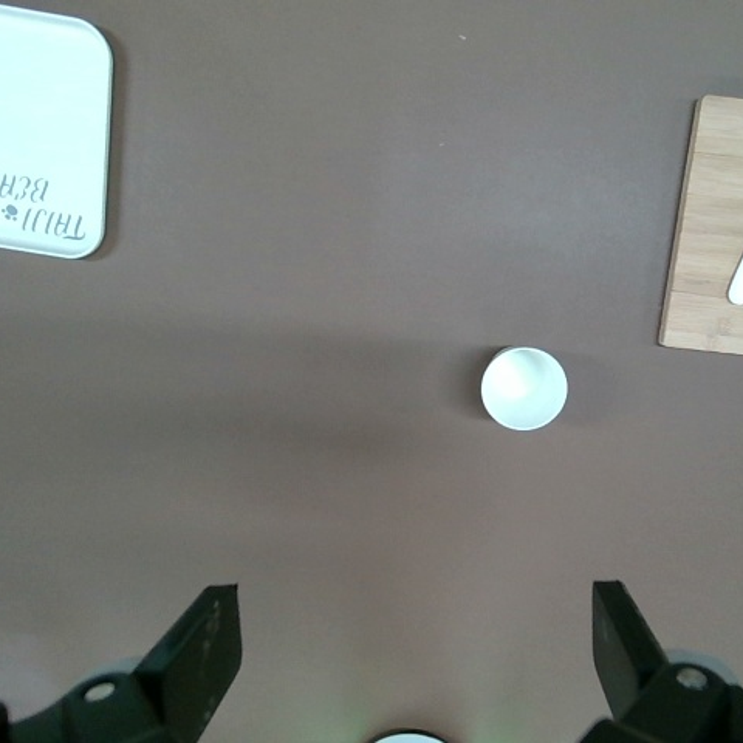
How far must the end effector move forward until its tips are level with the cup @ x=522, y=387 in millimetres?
approx. 382 mm
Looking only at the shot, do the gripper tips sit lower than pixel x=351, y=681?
no
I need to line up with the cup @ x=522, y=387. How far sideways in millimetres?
75 mm right
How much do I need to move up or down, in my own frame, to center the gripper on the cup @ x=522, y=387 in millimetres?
3 mm up
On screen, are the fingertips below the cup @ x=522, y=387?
yes
